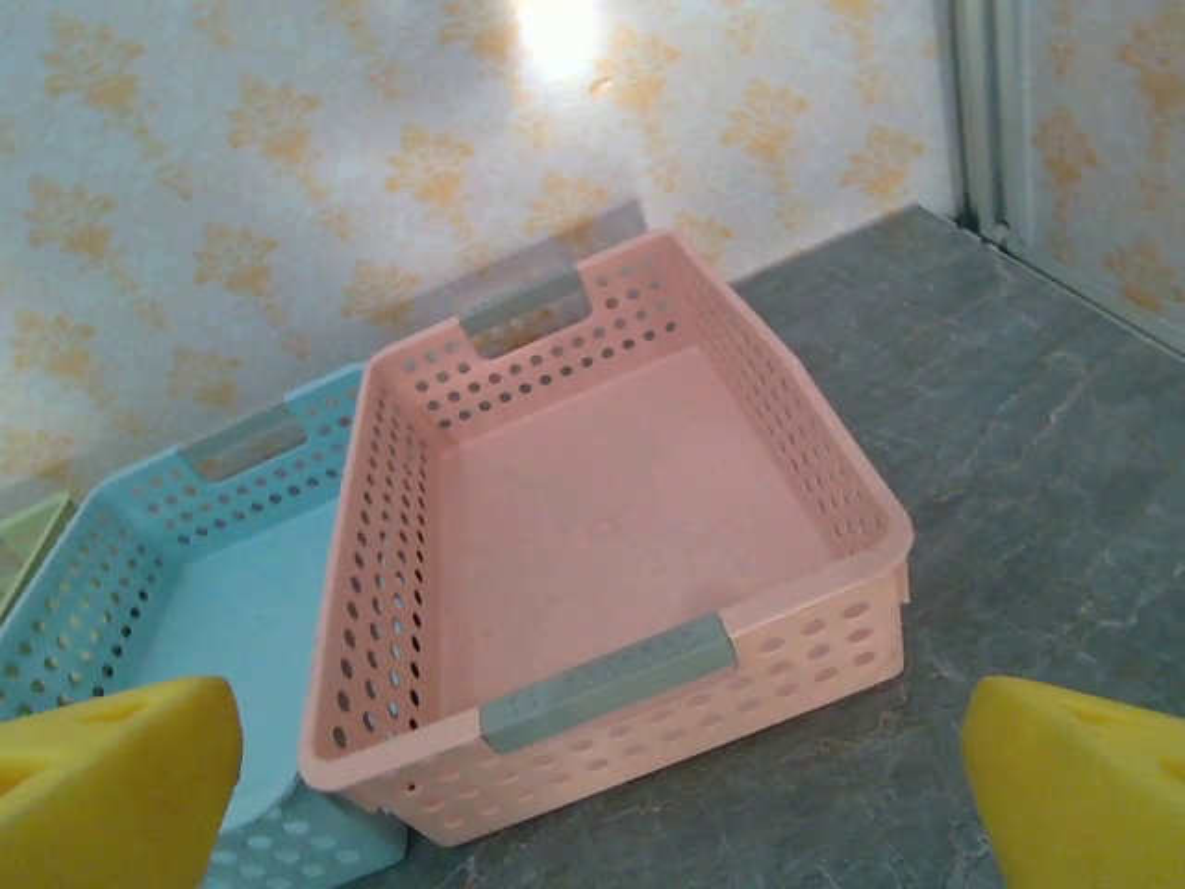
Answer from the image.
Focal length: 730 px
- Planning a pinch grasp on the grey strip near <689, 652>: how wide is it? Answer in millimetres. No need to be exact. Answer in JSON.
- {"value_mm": 16}
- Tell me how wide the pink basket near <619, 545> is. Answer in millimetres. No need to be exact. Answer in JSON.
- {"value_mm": 210}
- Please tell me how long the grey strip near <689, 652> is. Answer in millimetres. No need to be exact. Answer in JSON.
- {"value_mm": 79}
